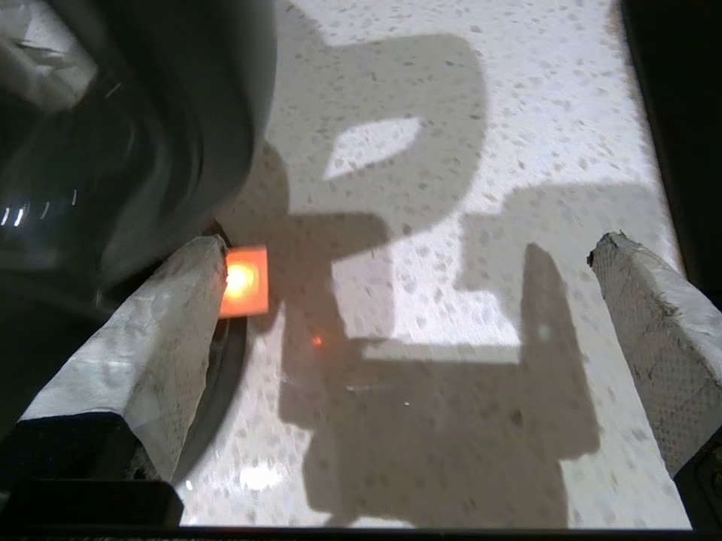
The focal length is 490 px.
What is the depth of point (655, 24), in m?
0.18
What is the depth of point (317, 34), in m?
0.21
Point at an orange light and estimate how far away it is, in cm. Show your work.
Location: (246, 280)
Edge pixels: (244, 247), (244, 316)
Size in pixels = 316 − 247 = 69 px
True size ≈ 1.9 cm
Depth = focal length × true size / size in pixels = 490 × 1.9 / 69 = 13.5 cm
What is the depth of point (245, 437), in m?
0.16
